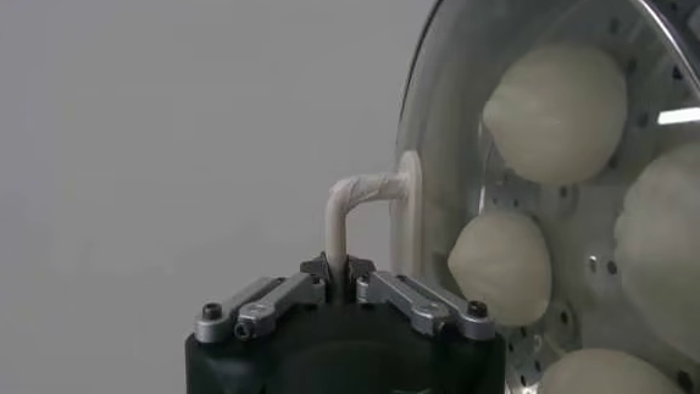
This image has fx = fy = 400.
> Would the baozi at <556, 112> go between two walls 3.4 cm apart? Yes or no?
No
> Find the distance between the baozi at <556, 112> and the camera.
About 0.199 m
